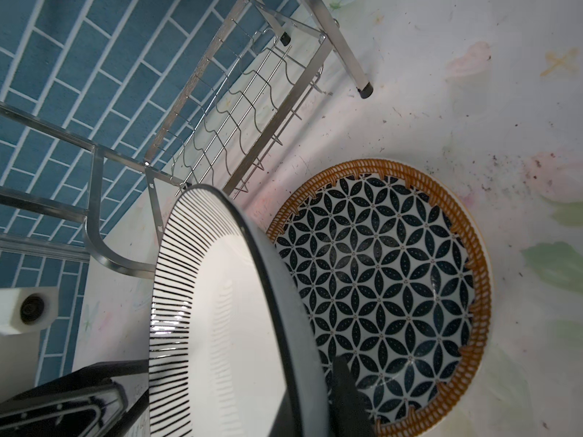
> I'm trying to figure out how much farther back pixel (377, 120) is than pixel (519, 417). Any idea (centimeters)? Digits only.
13.7
